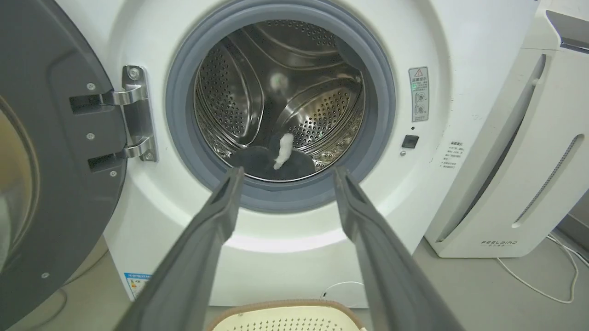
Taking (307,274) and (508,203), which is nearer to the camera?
(307,274)

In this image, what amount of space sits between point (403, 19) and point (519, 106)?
49.7 cm

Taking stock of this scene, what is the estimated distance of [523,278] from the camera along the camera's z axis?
728 mm

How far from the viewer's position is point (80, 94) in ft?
0.767

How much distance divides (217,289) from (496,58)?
63.7 cm

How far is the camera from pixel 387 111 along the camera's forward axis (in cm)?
33.4

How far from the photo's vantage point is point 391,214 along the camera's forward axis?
16.08 inches

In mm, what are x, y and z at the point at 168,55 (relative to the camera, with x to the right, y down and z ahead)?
(-161, -135, 288)

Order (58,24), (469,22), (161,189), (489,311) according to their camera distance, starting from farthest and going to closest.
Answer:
(489,311) → (161,189) → (469,22) → (58,24)

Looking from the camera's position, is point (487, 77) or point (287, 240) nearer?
point (487, 77)

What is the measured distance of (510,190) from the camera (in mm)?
605

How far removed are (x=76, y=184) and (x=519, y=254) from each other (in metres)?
1.260

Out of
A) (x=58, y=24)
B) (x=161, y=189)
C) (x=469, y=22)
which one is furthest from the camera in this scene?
(x=161, y=189)

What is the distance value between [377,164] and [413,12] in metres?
0.223

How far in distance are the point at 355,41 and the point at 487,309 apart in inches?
33.01

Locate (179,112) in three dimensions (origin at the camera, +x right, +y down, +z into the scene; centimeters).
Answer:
(-16.2, -6.7, 32.1)

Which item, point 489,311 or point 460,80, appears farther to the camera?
point 489,311

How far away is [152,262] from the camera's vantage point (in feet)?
1.430

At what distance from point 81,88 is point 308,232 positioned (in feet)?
1.303

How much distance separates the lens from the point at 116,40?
10.40 inches

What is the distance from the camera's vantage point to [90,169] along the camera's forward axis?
26.8 cm

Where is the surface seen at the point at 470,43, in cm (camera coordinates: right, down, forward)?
(23.0, -15.0, 28.0)

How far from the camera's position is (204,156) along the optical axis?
15.51 inches
